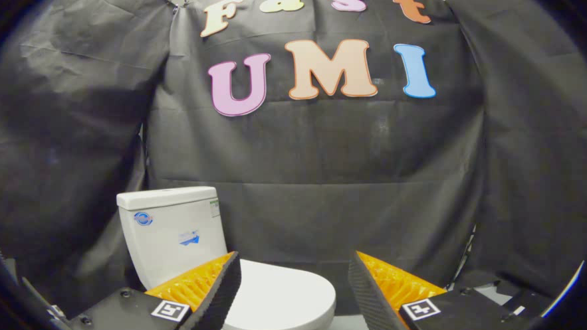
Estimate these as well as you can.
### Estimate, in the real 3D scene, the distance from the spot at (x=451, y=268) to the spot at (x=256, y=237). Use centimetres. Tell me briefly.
About 90.8cm apart.

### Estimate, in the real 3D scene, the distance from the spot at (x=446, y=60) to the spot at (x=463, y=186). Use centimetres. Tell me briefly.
About 63.9cm apart.

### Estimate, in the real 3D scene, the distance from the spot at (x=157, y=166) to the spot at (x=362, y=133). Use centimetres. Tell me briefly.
About 86.7cm apart.

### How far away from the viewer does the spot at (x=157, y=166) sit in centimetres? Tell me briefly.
83.7cm.

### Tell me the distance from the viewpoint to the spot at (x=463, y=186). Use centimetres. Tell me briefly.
Maybe 68.3cm.

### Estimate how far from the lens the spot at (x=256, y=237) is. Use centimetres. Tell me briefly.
Roughly 82.0cm from the viewpoint.

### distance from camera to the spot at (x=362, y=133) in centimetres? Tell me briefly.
Somewhere near 75.3cm.

